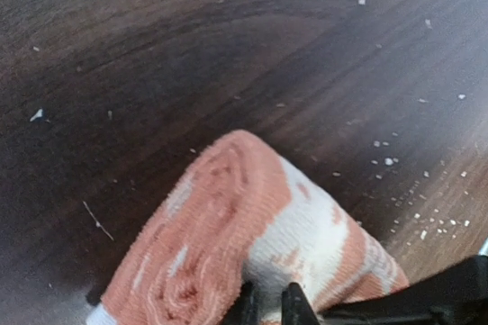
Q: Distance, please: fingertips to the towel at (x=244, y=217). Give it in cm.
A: Roughly 3.6 centimeters
